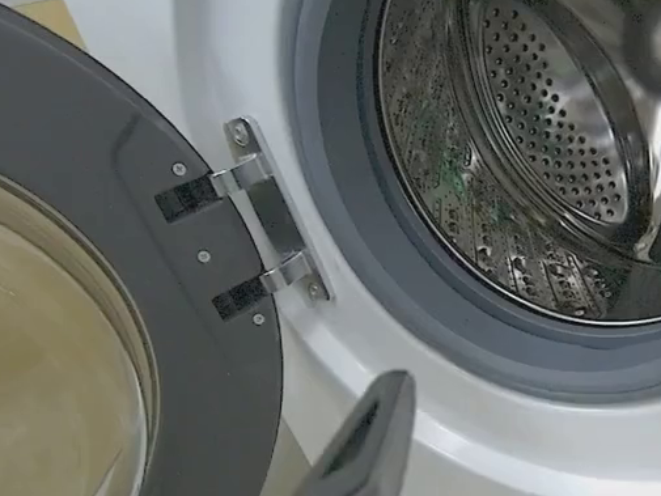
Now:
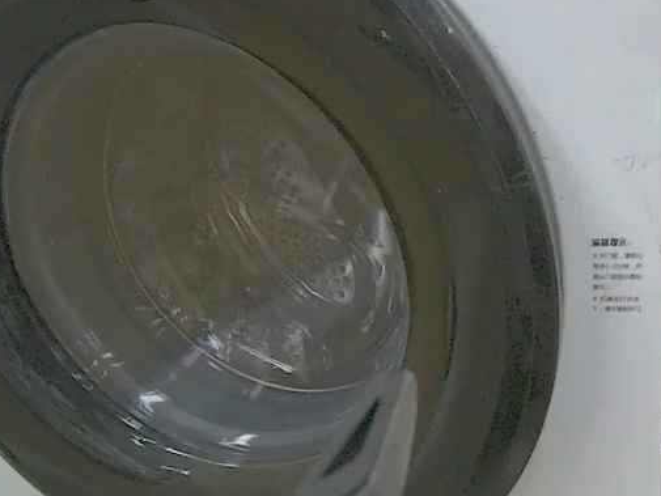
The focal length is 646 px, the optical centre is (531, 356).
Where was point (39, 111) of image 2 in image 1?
[322, 17]
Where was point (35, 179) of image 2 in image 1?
[324, 102]
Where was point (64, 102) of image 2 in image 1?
[347, 0]
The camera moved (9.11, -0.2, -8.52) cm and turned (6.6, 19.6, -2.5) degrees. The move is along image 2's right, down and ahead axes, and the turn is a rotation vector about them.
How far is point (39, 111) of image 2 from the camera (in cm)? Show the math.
Match in image 1: (322, 17)
Lens distortion: too large to triangulate
Depth by eye ≈ 41.3 cm
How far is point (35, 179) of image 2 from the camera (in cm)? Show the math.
Match in image 1: (324, 102)
Lens distortion: too large to triangulate
Depth by eye ≈ 44.3 cm
